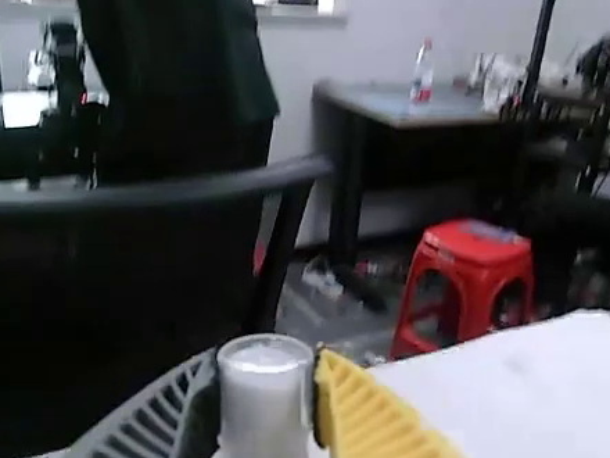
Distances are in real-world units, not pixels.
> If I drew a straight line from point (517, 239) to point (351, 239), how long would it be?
~0.65 metres
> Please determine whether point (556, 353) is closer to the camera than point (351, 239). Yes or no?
yes
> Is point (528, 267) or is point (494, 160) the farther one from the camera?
point (494, 160)
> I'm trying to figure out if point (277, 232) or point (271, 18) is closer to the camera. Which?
point (277, 232)
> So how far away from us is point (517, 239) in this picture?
~1.62 metres
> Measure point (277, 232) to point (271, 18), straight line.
~1.49 metres
